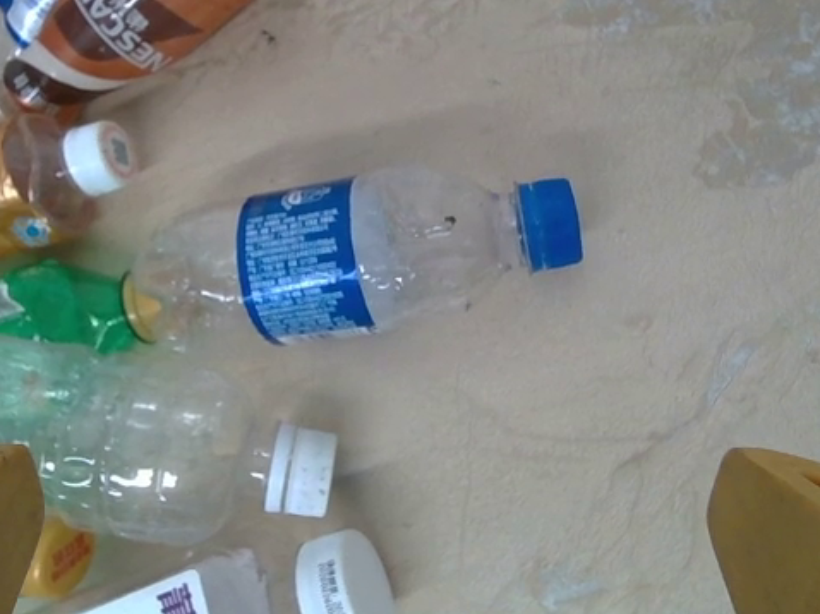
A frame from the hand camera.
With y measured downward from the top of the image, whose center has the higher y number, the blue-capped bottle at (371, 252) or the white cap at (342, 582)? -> the white cap
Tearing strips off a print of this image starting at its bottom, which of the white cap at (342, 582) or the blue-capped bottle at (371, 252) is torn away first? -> the white cap
